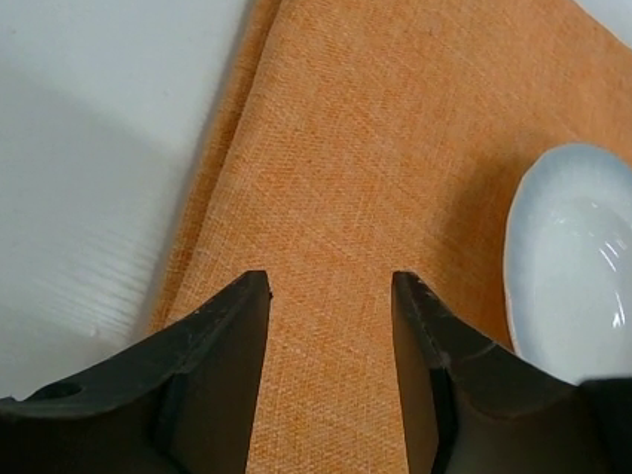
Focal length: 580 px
The z-distance from the camera to the spot at pixel (54,294) is 7.8 inches.
Of the spot at pixel (365,9) and the spot at pixel (155,95), the shallower in depth is the spot at pixel (155,95).
The distance between the lens and the spot at pixel (487,78) is 12.8 inches.
